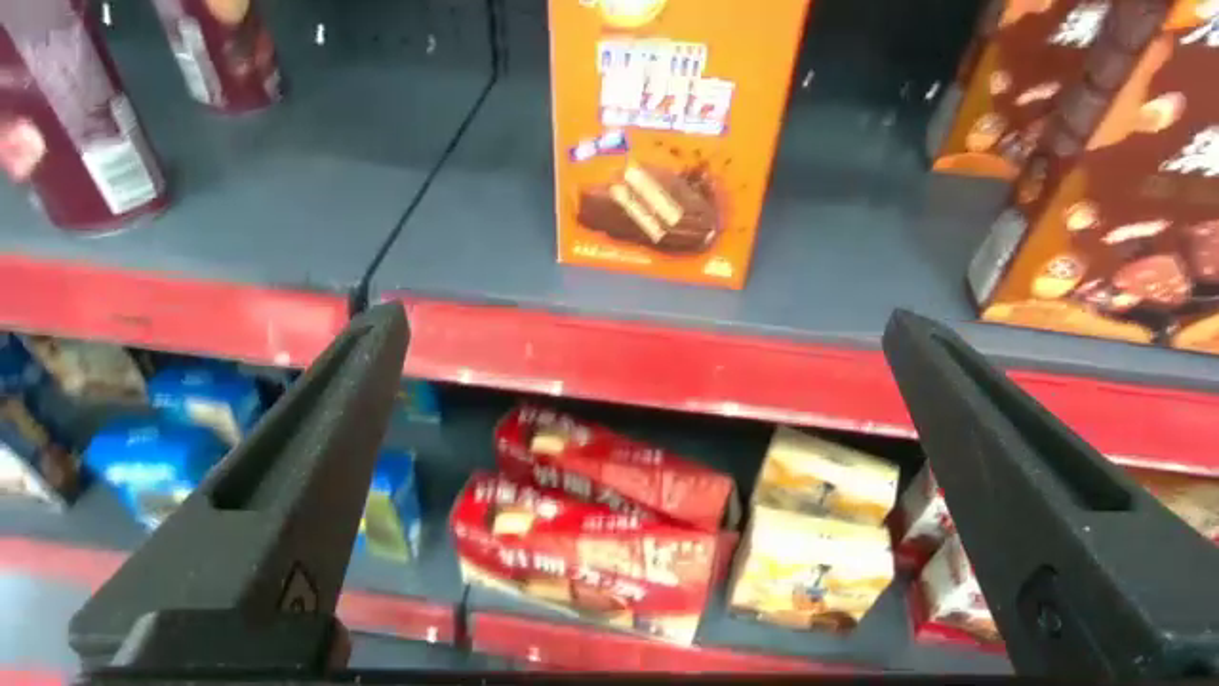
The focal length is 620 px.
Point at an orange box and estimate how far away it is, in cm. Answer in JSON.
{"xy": [671, 67], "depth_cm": 27.6}
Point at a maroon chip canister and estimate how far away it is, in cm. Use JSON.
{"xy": [218, 35], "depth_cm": 43.0}
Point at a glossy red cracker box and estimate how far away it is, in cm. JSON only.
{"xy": [543, 544], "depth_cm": 50.7}
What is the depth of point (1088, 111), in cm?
26.4
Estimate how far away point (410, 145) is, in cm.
43.7
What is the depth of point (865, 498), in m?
0.538
